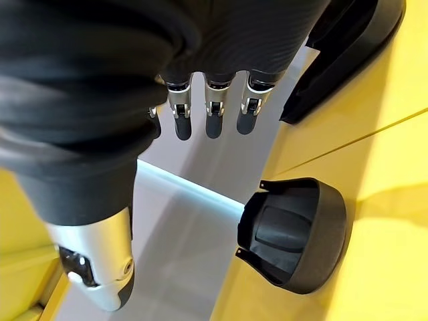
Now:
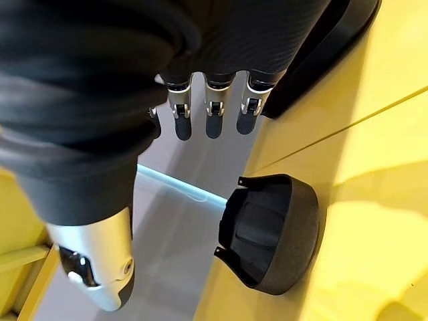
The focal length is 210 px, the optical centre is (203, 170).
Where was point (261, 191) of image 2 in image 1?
[282, 195]
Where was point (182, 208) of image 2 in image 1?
[197, 212]
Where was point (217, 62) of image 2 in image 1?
on the gripper
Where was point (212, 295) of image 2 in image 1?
[230, 297]
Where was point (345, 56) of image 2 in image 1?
[368, 64]
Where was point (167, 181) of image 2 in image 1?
[182, 184]
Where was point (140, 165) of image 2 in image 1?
[155, 167]
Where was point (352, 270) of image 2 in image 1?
[382, 270]
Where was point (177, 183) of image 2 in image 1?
[192, 186]
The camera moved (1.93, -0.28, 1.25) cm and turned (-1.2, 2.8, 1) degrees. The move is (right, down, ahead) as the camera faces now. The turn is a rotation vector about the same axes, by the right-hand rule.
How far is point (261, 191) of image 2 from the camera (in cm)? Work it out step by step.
In image 1: (282, 195)
Lens distortion: small
Corrected for the turn = (282, 195) rotated by (1.2, -2.8, -1) degrees = (271, 189)
Disparity in x = 271 − 261 = 10 px
Pixels from centre = 271 − 203 = 68 px
Depth = (focal length × move right − pixels from centre × move ahead) / disparity = (210 × 1.93 − 68 × 1.25) / 10 = (405.3 − 85) / 10 = 320.3 / 10 = 32.0 cm
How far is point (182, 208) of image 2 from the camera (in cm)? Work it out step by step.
In image 1: (197, 212)
Lens distortion: small
Corrected for the turn = (197, 212) rotated by (1.2, -2.8, -1) degrees = (187, 208)
Disparity in x = 187 − 182 = 5 px, too small to triangulate
Estimated depth ≈ 87.6 cm
